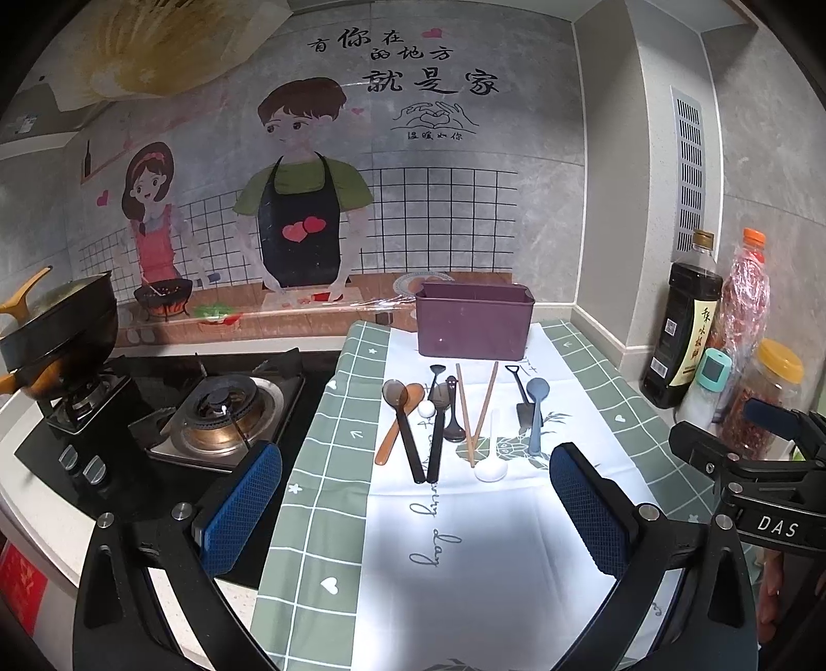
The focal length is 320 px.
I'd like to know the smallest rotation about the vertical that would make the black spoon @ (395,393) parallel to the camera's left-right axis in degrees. 73 deg
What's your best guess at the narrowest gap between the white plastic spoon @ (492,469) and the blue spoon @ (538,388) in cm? 3.1 centimetres
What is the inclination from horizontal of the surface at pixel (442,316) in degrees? 86 deg
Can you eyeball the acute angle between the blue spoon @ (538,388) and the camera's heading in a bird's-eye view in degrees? 16 deg
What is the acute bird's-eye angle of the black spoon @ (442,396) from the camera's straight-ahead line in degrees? 11 deg
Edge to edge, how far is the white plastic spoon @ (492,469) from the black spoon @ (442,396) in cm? 3.7 centimetres
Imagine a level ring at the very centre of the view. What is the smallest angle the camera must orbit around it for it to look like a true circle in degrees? 64 deg
